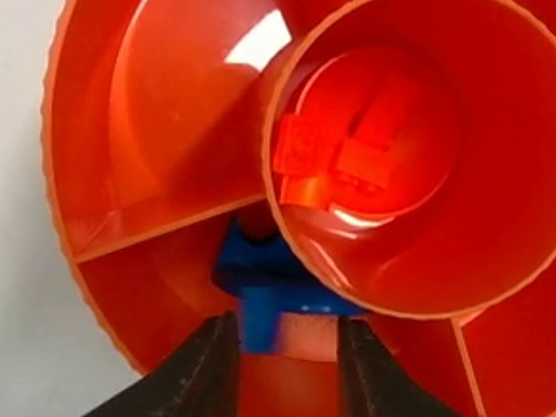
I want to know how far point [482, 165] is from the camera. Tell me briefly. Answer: Point [482, 165] appears at a camera distance of 19.0 centimetres.
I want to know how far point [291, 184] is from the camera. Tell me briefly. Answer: Point [291, 184] appears at a camera distance of 20.8 centimetres.
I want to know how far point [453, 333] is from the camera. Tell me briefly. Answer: Point [453, 333] appears at a camera distance of 16.8 centimetres.
